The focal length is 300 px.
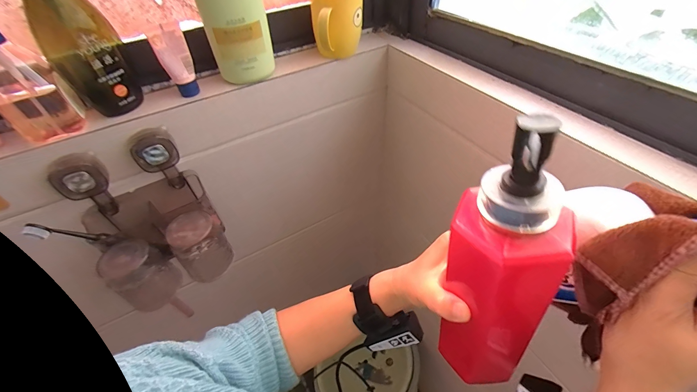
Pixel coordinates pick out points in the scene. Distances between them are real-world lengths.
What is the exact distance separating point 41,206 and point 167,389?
1.224 feet

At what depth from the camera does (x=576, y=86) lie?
0.352 m

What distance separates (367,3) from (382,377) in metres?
1.072

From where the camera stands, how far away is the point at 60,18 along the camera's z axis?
1.165 feet

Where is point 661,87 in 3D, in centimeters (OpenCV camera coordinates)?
(30.5, -10.5, 29.3)

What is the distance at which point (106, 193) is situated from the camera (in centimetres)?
43.6

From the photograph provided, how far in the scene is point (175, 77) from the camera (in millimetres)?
425

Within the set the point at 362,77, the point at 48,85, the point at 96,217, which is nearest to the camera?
the point at 48,85

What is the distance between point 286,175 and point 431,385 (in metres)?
1.087

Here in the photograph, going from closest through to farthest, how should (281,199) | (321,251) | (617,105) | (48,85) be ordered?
(617,105) → (48,85) → (281,199) → (321,251)

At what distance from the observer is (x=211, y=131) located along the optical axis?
485 mm

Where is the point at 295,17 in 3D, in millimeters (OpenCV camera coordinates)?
(-89, -303, 509)

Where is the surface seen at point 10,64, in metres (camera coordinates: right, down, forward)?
(-0.398, -0.155, 0.354)

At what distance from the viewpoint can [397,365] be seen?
1017mm

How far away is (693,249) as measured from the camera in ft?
0.536

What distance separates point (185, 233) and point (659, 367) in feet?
1.596

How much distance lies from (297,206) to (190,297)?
306mm

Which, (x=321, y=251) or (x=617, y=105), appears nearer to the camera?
(x=617, y=105)

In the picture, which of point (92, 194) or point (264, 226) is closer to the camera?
point (92, 194)

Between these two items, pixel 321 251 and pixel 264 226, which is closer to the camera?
pixel 264 226

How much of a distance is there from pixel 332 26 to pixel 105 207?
0.440 m

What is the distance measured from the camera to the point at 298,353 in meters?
0.355

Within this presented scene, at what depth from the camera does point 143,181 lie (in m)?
0.470
